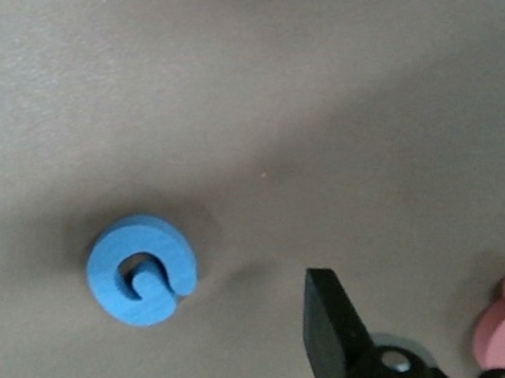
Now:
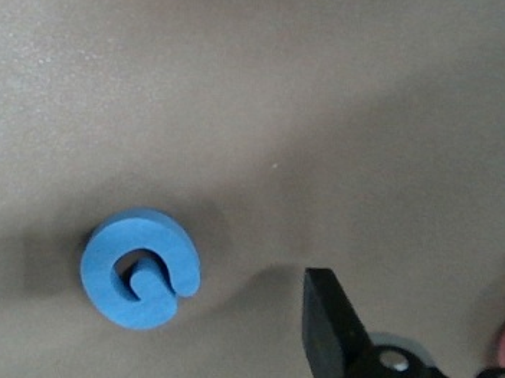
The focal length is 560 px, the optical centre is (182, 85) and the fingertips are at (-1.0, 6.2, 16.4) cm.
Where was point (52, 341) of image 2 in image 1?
[61, 336]
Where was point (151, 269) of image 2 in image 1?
[152, 271]
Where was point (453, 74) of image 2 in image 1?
[427, 88]
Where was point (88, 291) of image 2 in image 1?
[94, 291]
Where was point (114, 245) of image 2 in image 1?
[117, 249]
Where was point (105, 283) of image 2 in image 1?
[109, 284]
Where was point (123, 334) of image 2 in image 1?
[126, 330]
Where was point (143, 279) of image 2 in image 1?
[144, 280]
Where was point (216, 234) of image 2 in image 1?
[210, 237]
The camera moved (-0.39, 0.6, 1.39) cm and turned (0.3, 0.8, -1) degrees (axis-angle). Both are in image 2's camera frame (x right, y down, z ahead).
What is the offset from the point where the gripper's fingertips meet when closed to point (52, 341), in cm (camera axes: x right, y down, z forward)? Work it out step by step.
In image 1: (61, 336)
Lens distortion: small
Corrected for the turn = (61, 336) rotated by (-0.3, -0.8, 1) degrees = (48, 338)
Disparity in x = 48 − 52 = -4 px, too small to triangulate
Depth by eye ≈ 16.4 cm
Right of the camera = (x − centre x) × depth / focal length = (52 − 182) × 16.4 / 560 = -3.8 cm
Down from the camera = (y − centre y) × depth / focal length = (341 − 85) × 16.4 / 560 = 7.5 cm
Offset = (right, down, depth) − fingertips = (-3.8, 7.5, 16.4) − (-1.0, 6.2, 16.4) = (-2.8, 1.3, 0.0) cm
Would closing now pinch that exact spot? maybe
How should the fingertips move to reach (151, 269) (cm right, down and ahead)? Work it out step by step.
In image 1: (152, 271)
Lens distortion: small
Corrected for the turn = (152, 271) rotated by (-0.3, -0.8, 1) degrees = (141, 274)
Disparity in x = 141 − 151 = -10 px
Pixels from centre = 141 − 182 = -41 px
Depth = (focal length × move right − pixels from centre × move ahead) / disparity = (560 × (-0.39) − (-41) × 1.39) / (-10) = (-218.4 − (-56.99)) / (-10) = -161.41 / (-10) = 16.1 cm
Right of the camera = (x − centre x) × depth / focal length = (151 − 182) × 16.1 / 560 = -0.9 cm
Down from the camera = (y − centre y) × depth / focal length = (269 − 85) × 16.1 / 560 = 5.3 cm
Offset = (right, down, depth) − fingertips = (-0.9, 5.3, 16.1) − (-1.0, 6.2, 16.4) = (0.1, -0.9, -0.3) cm
Would closing now pinch that exact spot? yes
